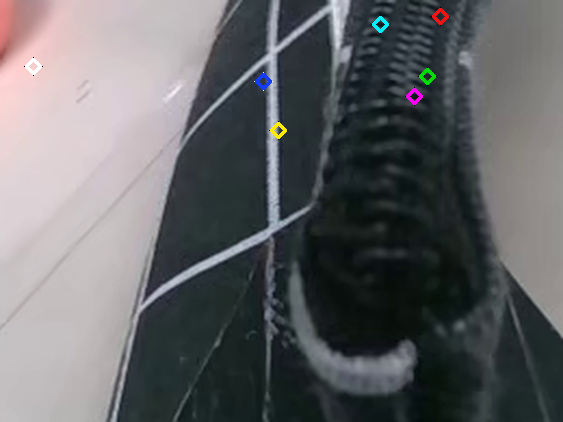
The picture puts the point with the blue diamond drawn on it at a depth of fourteen centimetres.
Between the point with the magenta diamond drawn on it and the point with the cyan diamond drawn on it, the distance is one centimetre.
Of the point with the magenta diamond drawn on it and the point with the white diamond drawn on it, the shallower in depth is the point with the magenta diamond drawn on it.
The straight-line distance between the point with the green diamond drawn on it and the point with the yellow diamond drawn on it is seven centimetres.
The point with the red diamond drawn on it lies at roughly seven centimetres from the camera.
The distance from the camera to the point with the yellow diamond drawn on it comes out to thirteen centimetres.
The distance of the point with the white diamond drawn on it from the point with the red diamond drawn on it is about twenty-nine centimetres.
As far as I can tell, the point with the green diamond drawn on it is six centimetres from the camera.
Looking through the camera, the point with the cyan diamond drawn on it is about seven centimetres away.
